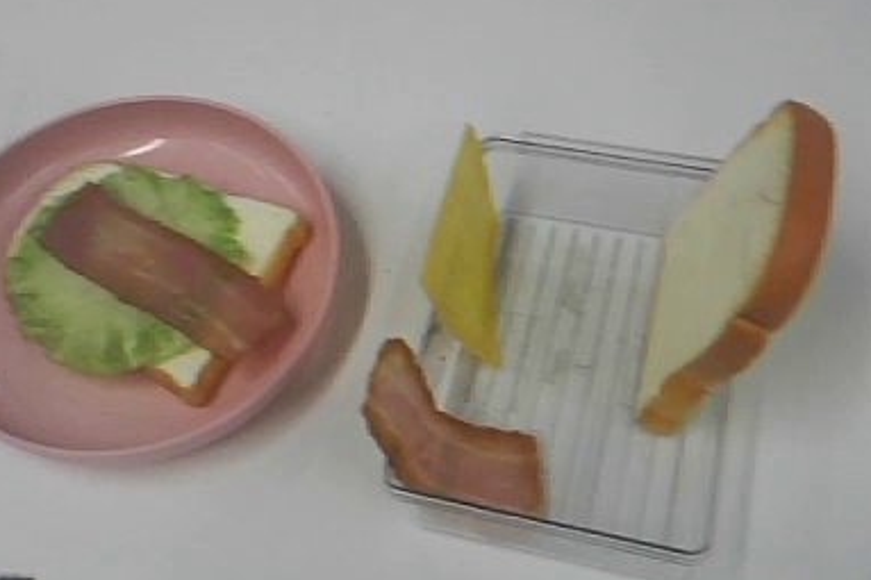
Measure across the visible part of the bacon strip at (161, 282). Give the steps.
Real size ≈ 4.0 cm
Edges: (146, 310), (187, 240)
Size in pixels = √((187 - 146)² + (310 - 240)²) = 81 px
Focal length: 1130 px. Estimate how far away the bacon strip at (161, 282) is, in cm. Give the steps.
Distance = focal length · real size / size in pixels = 1130 · 4.0 / 81 = 55.8 cm
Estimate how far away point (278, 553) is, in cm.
49.9
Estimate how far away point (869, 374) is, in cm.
51.7
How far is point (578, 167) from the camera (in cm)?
54.4
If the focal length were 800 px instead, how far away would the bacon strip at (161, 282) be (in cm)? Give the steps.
Distance = focal length · real size / size in pixels = 800 · 4.0 / 81 = 39.5 cm
